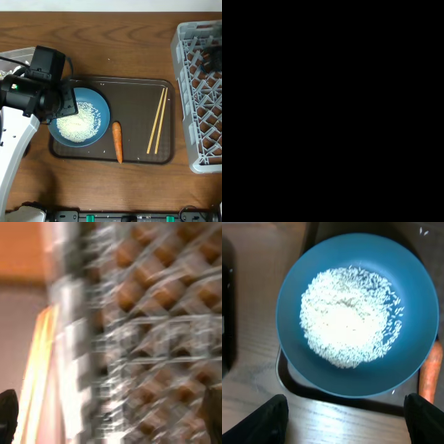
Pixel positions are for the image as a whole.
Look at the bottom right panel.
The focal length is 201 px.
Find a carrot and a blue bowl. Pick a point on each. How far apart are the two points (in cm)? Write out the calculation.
Carrot: pixel (431, 373), depth ≈ 29.0 cm
Blue bowl: pixel (413, 277), depth ≈ 26.3 cm
Gap in the image plane ≈ 13.6 cm
Depth gap = 29.0 − 26.3 = 2.7 cm
Distance = √(gap in the image plane² + depth gap²) = √(13.6² + 2.7²) = 13.9 cm
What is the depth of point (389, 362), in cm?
29.5
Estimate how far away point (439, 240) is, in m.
0.286
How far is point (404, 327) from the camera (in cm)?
29.5
